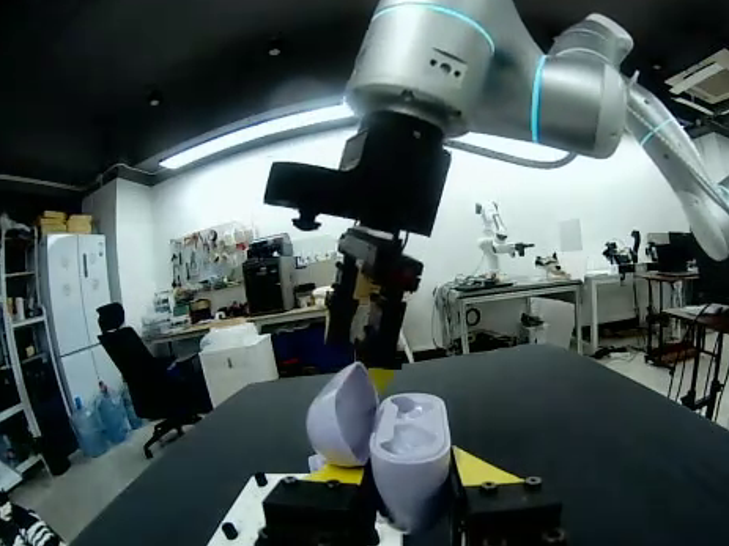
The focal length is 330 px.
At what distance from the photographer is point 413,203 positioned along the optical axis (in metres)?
0.208

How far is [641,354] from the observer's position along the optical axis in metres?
2.133

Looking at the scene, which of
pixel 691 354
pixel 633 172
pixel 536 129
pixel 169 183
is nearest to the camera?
pixel 536 129

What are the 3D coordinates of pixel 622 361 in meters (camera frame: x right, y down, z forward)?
(2.174, 0.680, 2.121)

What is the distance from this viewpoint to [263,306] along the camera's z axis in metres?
2.717

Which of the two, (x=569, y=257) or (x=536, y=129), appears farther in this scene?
(x=569, y=257)

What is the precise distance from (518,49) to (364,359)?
25.6 centimetres

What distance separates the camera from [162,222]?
344.1cm

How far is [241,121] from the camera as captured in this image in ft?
9.354

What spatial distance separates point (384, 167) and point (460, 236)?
287.8 centimetres

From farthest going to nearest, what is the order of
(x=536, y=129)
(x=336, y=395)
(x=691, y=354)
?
1. (x=691, y=354)
2. (x=536, y=129)
3. (x=336, y=395)

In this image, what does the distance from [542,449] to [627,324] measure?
356.6 cm

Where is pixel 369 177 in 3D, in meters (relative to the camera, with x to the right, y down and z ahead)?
(0.002, -0.059, 0.198)

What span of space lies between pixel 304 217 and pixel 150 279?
155.49 inches

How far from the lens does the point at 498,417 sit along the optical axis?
0.352 m

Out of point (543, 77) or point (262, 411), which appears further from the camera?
point (262, 411)

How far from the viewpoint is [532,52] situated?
7.61 inches

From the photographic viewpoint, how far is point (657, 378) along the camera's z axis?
64.54 inches

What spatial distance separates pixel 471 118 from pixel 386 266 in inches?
4.89

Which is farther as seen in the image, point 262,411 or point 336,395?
point 262,411

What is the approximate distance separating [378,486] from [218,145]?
3498mm

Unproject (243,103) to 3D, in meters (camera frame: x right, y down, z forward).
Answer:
(-1.229, -1.690, 2.814)

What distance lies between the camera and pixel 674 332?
2.129 m
